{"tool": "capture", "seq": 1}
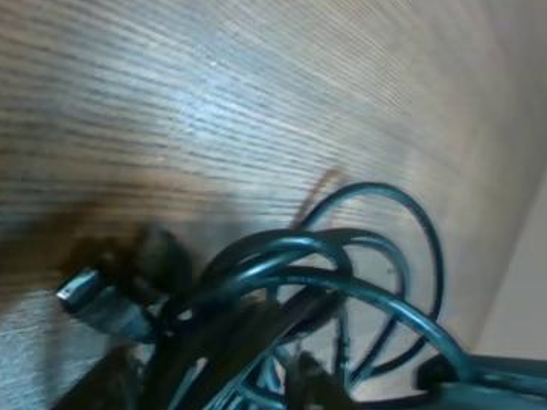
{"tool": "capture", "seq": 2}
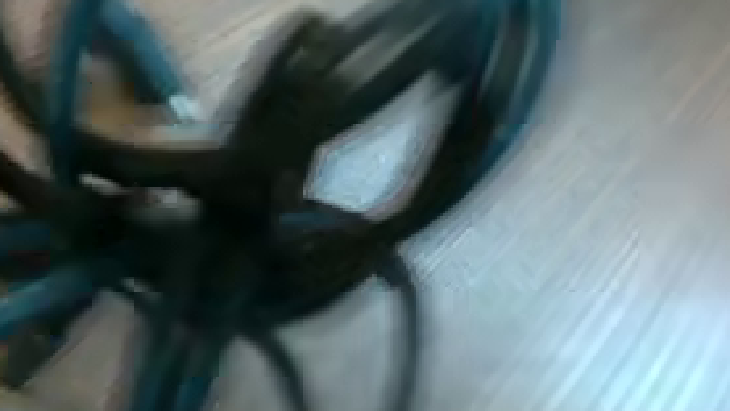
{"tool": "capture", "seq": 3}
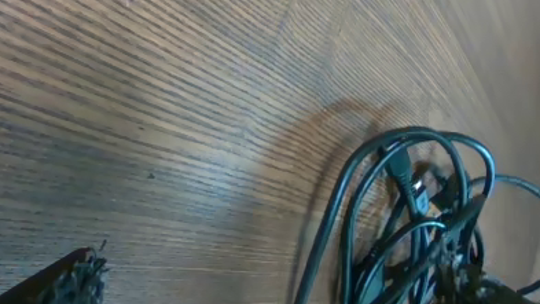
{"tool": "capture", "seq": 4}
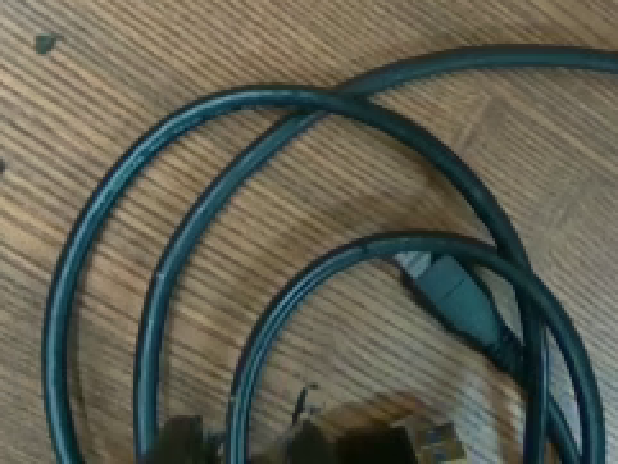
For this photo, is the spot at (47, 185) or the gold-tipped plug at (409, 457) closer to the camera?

spot at (47, 185)

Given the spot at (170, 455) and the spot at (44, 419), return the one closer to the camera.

spot at (170, 455)

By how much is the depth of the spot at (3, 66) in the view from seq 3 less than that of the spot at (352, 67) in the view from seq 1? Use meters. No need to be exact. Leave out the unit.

0.11

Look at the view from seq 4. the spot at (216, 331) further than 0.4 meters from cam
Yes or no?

no

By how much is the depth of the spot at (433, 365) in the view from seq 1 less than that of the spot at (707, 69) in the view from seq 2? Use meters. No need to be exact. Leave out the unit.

0.24

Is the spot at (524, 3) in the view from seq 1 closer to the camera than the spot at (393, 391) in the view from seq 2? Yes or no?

no

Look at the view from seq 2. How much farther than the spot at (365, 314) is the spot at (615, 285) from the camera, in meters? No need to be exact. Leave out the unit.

0.06

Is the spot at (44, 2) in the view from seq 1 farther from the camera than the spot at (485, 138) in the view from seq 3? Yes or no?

no

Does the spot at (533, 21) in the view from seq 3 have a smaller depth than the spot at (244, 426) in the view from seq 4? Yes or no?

no

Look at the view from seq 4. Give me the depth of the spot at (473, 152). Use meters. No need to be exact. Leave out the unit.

0.22

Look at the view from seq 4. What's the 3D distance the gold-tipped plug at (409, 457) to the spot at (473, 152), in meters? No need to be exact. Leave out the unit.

0.08

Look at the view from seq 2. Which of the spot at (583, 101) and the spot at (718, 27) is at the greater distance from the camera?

spot at (718, 27)

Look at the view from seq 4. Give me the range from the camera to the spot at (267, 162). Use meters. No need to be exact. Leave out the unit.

0.20

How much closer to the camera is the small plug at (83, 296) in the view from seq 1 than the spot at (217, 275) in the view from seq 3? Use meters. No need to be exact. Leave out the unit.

0.06

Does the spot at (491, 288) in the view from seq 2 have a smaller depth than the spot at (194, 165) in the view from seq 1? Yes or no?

no

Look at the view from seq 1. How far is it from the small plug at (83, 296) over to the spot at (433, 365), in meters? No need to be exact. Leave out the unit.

0.10

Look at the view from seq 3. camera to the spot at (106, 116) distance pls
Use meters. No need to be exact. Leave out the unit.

0.13

